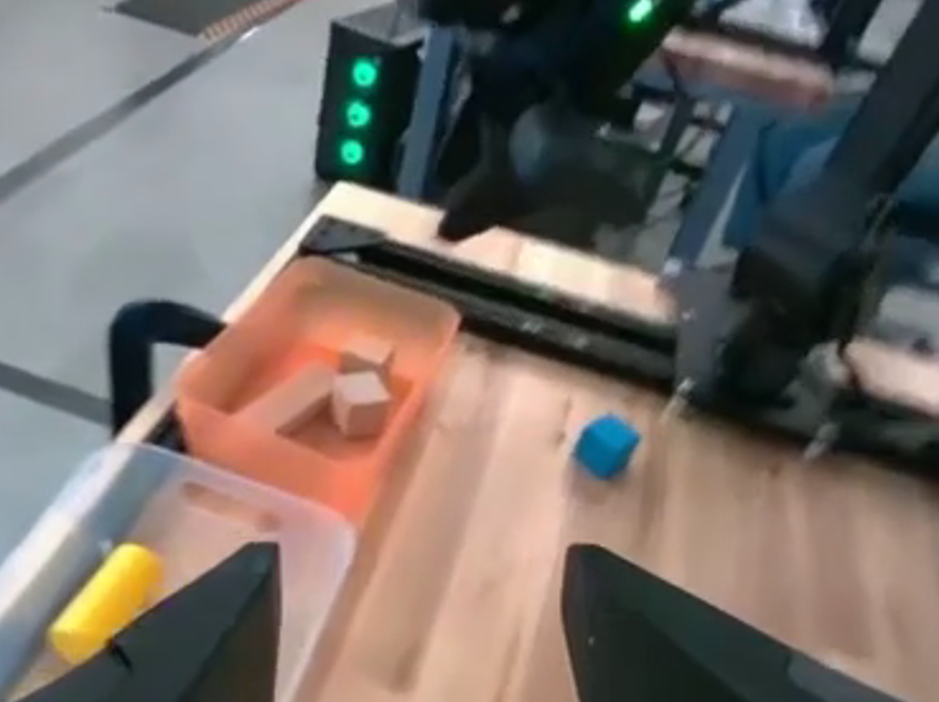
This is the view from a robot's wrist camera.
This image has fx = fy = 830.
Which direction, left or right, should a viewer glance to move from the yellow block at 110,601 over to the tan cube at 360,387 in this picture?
right
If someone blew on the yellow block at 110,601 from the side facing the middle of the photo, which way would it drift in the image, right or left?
left
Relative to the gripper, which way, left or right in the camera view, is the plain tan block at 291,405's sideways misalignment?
left
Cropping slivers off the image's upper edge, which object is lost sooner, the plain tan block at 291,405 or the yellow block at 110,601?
the plain tan block
